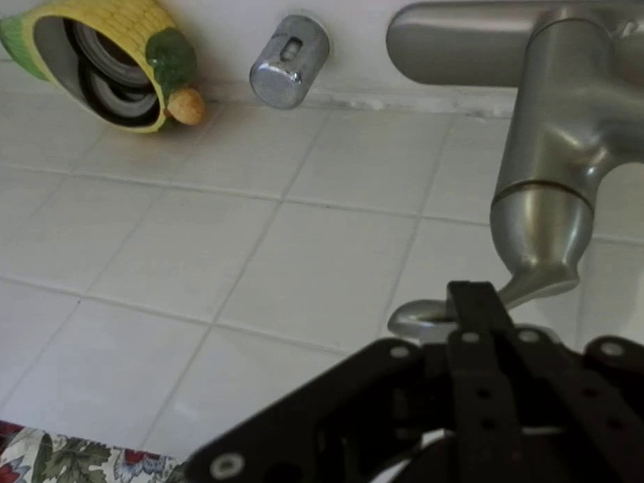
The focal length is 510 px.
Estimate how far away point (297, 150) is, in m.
0.420
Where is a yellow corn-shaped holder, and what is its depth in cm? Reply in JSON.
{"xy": [130, 26], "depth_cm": 38.5}
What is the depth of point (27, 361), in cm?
33.8
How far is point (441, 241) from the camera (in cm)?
33.9
